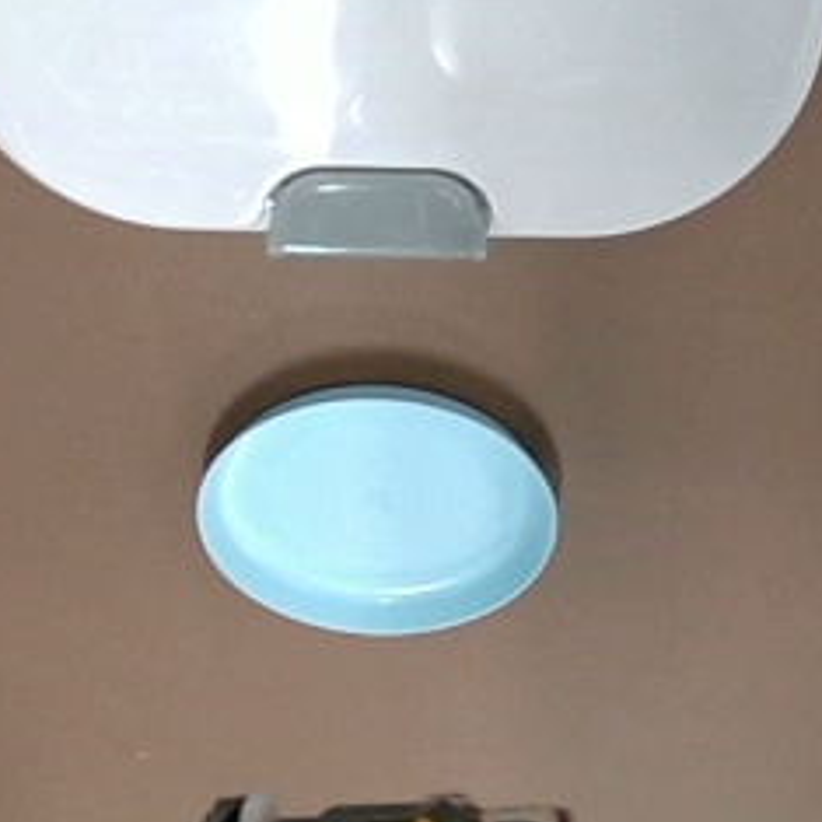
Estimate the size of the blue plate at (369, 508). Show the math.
True span: about 18.3 cm
Opposite edges: (201, 512), (557, 512)
Span in pixels = 557 - 201 = 356 px
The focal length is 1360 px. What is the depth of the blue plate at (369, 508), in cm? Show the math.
Depth = focal length * true span / span in pixels = 1360 * 18.3 / 356 = 69.9 cm
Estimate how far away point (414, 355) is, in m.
0.636
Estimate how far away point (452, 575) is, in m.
0.741
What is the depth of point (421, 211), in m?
0.390
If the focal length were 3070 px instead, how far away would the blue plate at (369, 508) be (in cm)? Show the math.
Depth = focal length * true span / span in pixels = 3070 * 18.3 / 356 = 157.8 cm
